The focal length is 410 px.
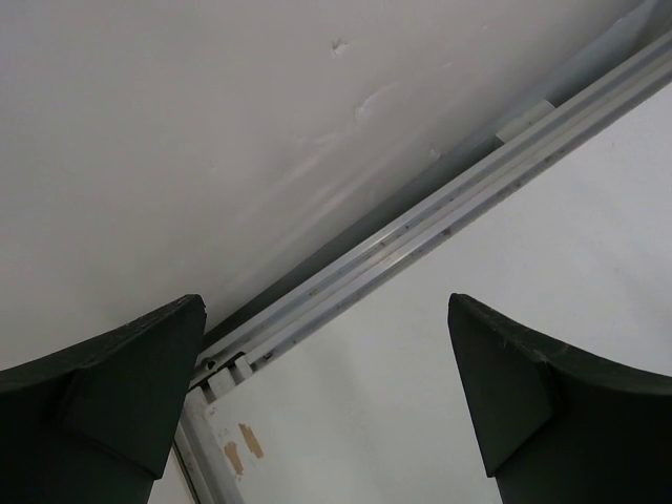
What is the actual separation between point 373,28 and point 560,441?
0.250 m

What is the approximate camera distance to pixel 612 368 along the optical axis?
7.9cm

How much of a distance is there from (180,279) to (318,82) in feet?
0.620

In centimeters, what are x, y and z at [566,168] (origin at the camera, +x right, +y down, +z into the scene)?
(20.3, -8.0, 36.3)

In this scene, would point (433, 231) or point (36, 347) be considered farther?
point (433, 231)

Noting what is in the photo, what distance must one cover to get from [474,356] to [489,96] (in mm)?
372

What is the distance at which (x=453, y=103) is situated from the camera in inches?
15.05

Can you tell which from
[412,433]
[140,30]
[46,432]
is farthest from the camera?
[412,433]

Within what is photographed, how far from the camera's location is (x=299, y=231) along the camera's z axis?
390mm

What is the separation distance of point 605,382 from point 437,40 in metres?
0.294

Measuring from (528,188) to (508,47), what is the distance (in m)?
0.129

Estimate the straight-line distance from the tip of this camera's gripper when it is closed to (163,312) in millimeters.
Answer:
54

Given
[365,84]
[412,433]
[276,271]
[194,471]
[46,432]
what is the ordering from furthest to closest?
[276,271], [194,471], [412,433], [365,84], [46,432]

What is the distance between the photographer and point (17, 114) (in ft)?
0.558

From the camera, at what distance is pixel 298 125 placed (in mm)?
278

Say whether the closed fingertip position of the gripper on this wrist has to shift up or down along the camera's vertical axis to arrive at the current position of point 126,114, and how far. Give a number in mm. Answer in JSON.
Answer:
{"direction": "up", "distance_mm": 86}

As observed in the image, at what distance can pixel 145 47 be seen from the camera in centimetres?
18.0

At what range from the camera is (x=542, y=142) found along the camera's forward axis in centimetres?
39.8

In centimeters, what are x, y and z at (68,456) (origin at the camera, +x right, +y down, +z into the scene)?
(-5.2, 3.8, 7.7)

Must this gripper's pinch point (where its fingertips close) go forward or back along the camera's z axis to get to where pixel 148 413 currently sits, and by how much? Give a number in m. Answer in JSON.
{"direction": "back", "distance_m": 0.041}

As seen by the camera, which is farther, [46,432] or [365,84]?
[365,84]

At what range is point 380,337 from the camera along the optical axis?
0.340 metres

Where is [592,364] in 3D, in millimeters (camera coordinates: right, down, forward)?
(50, 21, 80)

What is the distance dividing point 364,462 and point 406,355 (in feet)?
0.283

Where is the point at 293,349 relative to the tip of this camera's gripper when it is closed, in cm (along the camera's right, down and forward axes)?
(-3.3, 6.1, 20.1)

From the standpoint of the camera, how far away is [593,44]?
0.478m

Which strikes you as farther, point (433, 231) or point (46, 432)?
point (433, 231)
